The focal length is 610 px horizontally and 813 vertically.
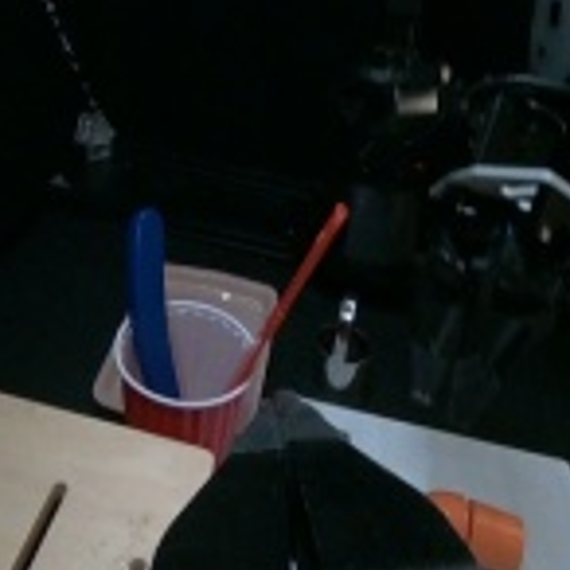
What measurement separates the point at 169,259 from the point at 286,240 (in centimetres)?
15.2

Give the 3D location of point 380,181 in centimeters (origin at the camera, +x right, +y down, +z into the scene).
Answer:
(11.0, -8.8, 71.4)

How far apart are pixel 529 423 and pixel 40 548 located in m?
0.47

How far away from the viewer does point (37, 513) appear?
28.7cm

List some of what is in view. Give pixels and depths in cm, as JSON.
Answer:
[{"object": "wooden box", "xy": [1, 552], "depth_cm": 26.8}]

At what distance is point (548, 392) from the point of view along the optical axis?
62.4 centimetres

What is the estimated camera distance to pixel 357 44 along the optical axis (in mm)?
866

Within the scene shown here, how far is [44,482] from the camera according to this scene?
11.88 inches

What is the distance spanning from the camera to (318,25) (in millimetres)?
861

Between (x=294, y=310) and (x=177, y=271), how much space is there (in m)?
0.13

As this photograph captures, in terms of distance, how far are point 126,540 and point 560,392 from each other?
0.49 m

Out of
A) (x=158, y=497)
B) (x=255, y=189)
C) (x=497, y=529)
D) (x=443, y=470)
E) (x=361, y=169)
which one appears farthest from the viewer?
(x=255, y=189)

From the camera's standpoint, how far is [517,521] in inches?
17.16

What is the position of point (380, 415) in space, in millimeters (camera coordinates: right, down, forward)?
(87, 90, 558)

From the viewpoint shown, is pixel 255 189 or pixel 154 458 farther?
pixel 255 189

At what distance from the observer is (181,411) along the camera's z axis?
0.36 metres

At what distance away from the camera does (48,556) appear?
27.1cm

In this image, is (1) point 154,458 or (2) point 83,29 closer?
(1) point 154,458
